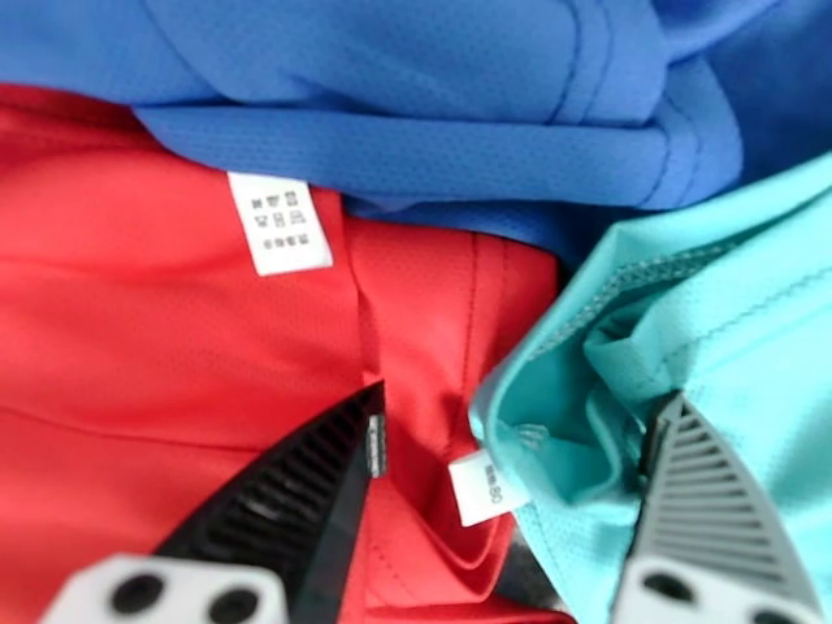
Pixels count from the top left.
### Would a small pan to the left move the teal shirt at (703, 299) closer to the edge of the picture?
yes

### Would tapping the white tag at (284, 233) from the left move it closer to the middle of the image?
yes

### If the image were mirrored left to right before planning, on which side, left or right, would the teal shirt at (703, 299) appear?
left

